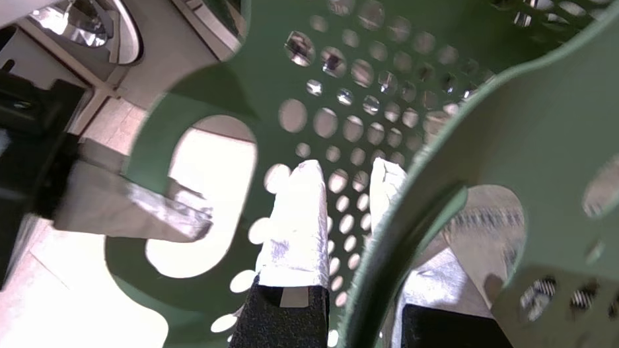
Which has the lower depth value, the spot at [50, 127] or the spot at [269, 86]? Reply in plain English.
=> The spot at [50, 127], by the look of it.
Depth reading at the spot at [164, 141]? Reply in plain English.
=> Around 8.5 inches.
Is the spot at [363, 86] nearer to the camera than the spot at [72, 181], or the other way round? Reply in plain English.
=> The spot at [72, 181], I think.
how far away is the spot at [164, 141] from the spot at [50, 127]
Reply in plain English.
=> Approximately 2.0 inches.
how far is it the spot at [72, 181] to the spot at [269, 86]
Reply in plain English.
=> They're about 4.1 inches apart.
